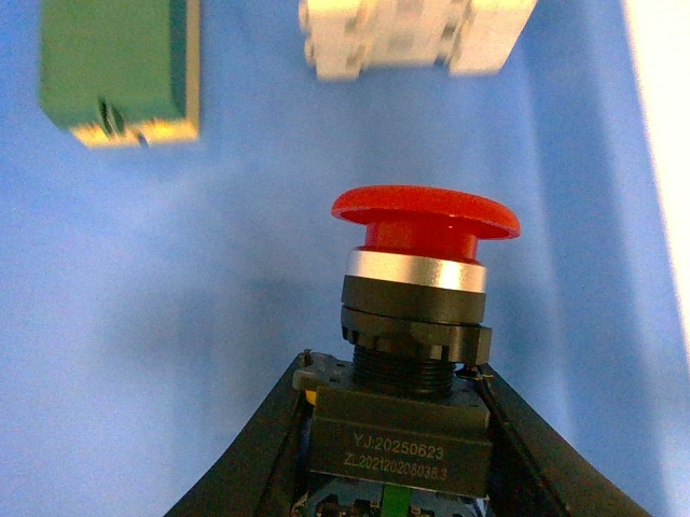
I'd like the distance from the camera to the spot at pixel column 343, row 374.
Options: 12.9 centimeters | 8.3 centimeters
8.3 centimeters
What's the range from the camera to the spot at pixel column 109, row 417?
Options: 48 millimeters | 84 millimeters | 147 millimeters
147 millimeters
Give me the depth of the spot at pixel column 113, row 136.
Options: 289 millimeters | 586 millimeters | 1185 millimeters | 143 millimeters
143 millimeters
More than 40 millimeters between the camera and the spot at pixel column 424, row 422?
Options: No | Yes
Yes
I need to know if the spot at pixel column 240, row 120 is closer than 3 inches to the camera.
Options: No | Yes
No
